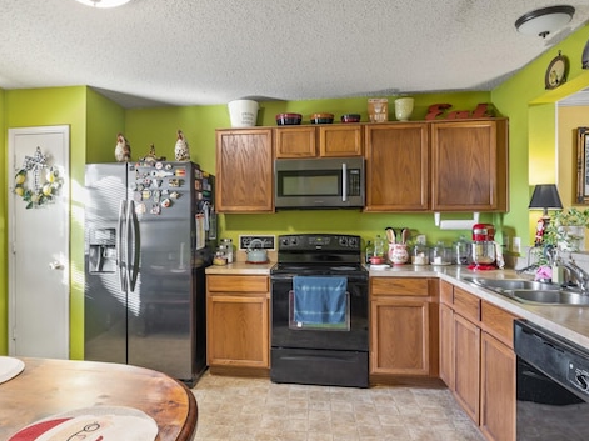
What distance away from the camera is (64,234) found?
10.0 feet

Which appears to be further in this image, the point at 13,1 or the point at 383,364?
the point at 383,364

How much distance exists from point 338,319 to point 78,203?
233cm

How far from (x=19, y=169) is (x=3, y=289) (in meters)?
1.04

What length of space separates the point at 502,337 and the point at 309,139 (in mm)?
2095

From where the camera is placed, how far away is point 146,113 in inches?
148

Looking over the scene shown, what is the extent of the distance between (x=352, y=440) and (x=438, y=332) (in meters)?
1.12

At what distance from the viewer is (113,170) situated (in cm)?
296

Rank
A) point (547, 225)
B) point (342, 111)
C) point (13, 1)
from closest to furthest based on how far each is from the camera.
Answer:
point (13, 1) → point (547, 225) → point (342, 111)

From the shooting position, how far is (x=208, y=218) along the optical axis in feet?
11.0

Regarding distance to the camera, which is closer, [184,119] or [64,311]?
[64,311]

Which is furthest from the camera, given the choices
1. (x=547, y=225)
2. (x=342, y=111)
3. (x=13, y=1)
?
(x=342, y=111)

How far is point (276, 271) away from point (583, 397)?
79.0 inches

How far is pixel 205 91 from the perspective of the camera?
10.9 feet

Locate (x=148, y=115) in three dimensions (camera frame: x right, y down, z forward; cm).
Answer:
(-148, -106, 375)

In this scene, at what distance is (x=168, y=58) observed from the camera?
103 inches

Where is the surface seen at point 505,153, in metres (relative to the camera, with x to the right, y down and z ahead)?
(1.70, -0.55, 3.33)

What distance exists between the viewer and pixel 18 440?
75 cm

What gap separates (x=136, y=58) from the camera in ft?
8.50

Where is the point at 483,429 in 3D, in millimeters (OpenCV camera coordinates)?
(1040, 1166, 2242)

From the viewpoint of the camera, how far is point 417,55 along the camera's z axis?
275cm

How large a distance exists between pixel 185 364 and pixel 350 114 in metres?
2.55
